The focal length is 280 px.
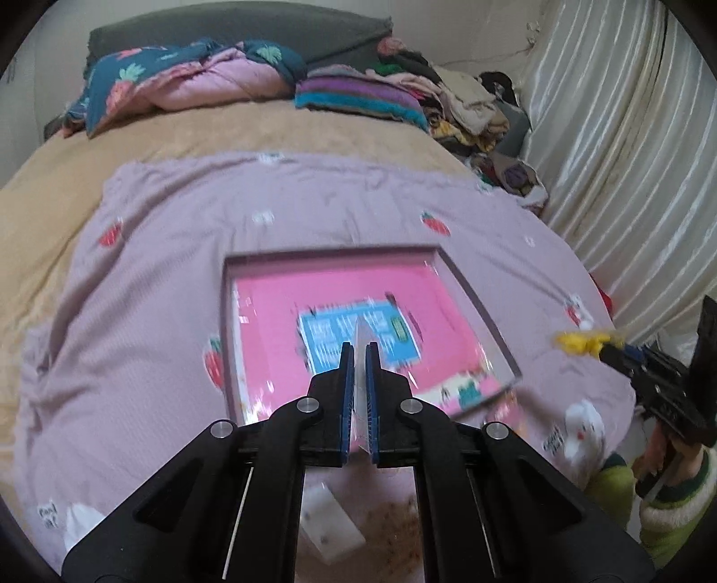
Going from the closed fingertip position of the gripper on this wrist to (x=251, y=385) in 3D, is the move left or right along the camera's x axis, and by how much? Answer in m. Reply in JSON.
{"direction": "left", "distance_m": 0.101}

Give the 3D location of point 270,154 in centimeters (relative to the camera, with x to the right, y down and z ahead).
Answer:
(-19.1, -28.8, 53.6)

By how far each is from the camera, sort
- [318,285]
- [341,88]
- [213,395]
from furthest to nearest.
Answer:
1. [341,88]
2. [318,285]
3. [213,395]

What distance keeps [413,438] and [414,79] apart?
5.875 feet

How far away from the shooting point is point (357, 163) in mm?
608

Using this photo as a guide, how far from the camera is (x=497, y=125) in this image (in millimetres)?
1470

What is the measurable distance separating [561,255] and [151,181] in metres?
0.925

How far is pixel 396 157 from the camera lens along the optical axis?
735mm

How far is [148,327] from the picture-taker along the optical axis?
0.230 m

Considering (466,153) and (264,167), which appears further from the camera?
(466,153)

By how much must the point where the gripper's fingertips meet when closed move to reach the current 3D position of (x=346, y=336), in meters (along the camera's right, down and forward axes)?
(-0.013, 0.020, 0.167)

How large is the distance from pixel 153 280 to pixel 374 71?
6.504ft

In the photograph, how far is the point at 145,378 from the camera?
0.201m

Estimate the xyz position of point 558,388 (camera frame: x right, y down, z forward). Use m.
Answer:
(0.296, 0.151, 0.308)

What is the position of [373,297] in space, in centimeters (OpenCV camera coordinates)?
(1.9, 1.5, 34.8)

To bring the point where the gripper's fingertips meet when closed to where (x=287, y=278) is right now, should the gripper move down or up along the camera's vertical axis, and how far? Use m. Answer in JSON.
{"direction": "up", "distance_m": 0.044}

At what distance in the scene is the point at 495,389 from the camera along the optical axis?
292 mm

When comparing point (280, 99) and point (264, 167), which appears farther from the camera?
point (280, 99)

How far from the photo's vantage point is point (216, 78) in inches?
29.66

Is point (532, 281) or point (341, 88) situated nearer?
point (532, 281)

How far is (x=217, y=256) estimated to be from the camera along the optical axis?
32.2 cm

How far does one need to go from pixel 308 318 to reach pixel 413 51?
2078 mm

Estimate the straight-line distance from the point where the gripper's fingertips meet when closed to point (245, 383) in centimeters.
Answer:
16.2

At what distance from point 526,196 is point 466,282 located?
1441mm

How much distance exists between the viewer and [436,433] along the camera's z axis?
6.6 cm

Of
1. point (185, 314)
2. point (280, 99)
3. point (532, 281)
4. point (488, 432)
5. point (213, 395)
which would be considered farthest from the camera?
point (280, 99)

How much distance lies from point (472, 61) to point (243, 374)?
2540mm
